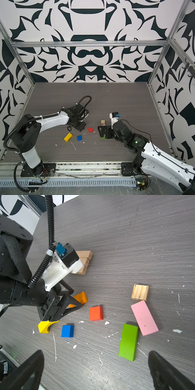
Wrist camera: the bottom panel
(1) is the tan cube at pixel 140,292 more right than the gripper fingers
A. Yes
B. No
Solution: A.
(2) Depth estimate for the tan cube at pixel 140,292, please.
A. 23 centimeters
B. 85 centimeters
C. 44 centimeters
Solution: A.
